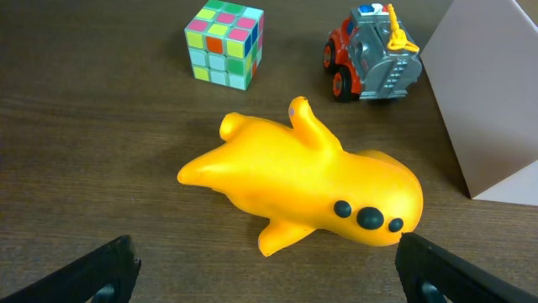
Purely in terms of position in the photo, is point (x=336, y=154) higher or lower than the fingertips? higher
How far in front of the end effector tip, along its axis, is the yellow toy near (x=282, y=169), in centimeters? 6.5 cm
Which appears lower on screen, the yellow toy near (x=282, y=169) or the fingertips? the fingertips
